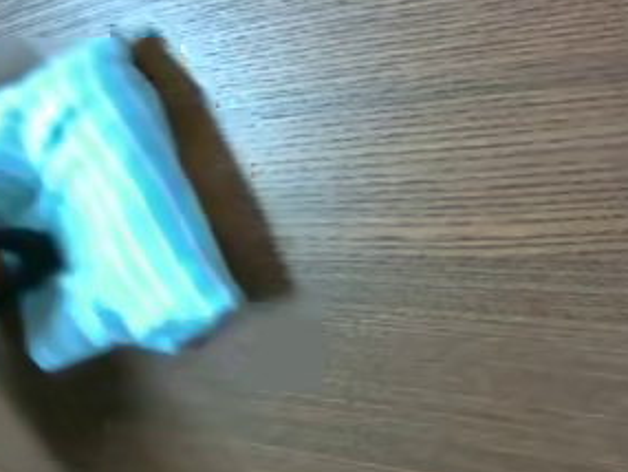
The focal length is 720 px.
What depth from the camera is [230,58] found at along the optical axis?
0.884 ft

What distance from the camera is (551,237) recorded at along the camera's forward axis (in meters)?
0.23

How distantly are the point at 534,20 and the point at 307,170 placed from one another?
0.09m

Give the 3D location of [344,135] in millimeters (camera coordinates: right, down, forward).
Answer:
(10, -35, 256)

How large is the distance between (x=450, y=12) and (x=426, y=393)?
0.13 metres

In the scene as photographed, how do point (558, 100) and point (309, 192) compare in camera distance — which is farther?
point (309, 192)

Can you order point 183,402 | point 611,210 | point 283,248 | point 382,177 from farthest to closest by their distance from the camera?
1. point 183,402
2. point 283,248
3. point 382,177
4. point 611,210

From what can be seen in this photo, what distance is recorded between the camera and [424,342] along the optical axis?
10.13 inches

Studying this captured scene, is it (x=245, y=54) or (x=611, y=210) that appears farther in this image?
(x=245, y=54)

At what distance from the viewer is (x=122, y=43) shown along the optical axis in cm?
28.9

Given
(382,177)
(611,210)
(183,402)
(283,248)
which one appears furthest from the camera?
(183,402)

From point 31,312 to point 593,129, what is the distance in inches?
9.26

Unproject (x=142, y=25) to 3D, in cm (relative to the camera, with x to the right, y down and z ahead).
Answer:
(-6.8, -8.3, 28.4)

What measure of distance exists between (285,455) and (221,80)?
0.502 ft

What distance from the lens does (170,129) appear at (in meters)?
0.29

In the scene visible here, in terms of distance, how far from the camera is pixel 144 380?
1.051ft

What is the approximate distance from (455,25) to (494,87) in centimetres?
2.3

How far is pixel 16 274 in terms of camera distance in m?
0.29

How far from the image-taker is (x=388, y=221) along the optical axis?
0.25 m

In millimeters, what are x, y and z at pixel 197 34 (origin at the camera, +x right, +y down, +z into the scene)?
(-45, -76, 274)

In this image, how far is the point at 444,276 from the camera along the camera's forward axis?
0.25 meters

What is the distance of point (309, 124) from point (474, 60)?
60mm
